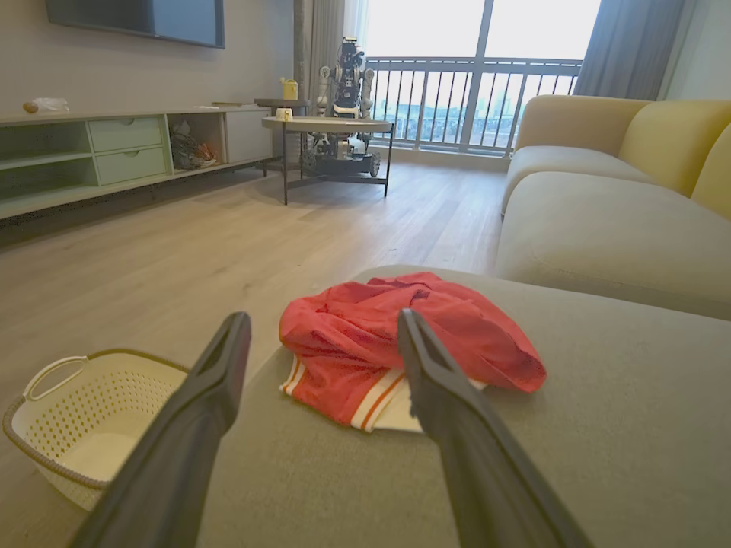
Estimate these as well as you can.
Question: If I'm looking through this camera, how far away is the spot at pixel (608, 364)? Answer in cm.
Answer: ~37.3 centimeters.

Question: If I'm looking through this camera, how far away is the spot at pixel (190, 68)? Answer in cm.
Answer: ~202.5 centimeters.

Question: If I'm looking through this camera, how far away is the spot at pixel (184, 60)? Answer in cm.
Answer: ~198.3 centimeters.

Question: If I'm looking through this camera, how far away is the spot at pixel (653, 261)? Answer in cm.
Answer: ~72.7 centimeters.

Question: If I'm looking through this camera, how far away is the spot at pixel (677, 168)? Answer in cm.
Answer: ~143.8 centimeters.

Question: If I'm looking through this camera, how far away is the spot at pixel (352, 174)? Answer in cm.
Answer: ~251.2 centimeters.

